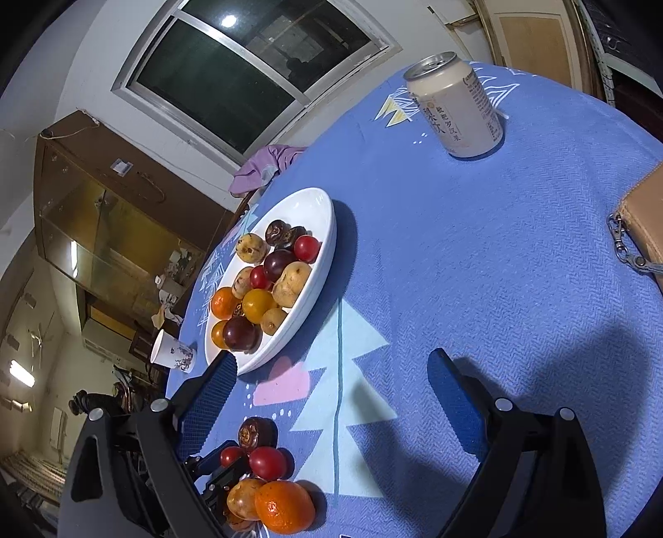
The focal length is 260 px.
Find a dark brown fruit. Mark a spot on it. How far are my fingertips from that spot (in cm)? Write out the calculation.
Where the fingertips would meet: at (335, 352), depth ≈ 12.9 cm
Dark brown fruit: at (281, 258), depth ≈ 25.8 cm
Ahead = object depth - fingertip depth = 25.8 - 12.9 = 12.9 cm
Right of the fingertips ≈ -5.4 cm
Down from the fingertips ≈ -6.0 cm
Distance = √(ahead² + right² + down²) = √(12.9² + (-5.4)² + (-6.0)²) = 15.2 cm
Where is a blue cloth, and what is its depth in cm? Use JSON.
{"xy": [489, 260], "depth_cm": 14.1}
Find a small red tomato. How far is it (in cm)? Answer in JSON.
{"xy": [268, 462], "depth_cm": 15.7}
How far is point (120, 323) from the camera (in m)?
3.053
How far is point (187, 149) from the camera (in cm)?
115.3
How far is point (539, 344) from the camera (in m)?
0.097
